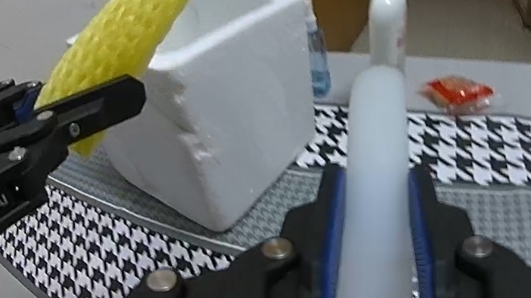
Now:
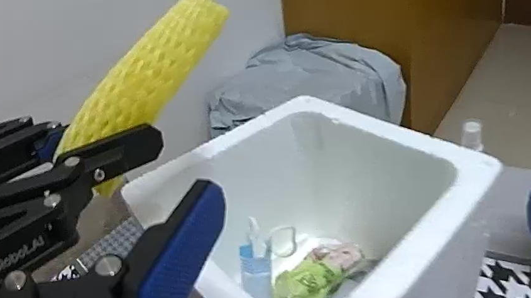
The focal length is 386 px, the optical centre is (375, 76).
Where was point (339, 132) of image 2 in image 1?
[207, 2]
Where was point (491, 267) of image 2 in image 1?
[334, 112]
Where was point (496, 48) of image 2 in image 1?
hidden
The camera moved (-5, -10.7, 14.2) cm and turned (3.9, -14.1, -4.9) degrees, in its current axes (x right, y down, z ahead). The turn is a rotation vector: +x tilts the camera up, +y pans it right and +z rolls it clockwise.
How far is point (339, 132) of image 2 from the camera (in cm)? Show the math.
Same point in image 1: (207, 2)
Lens distortion: too large to triangulate
Depth by eye ≈ 28.9 cm
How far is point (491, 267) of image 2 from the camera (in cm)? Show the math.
Same point in image 1: (334, 112)
Lens distortion: too large to triangulate
Depth by eye ≈ 32.5 cm
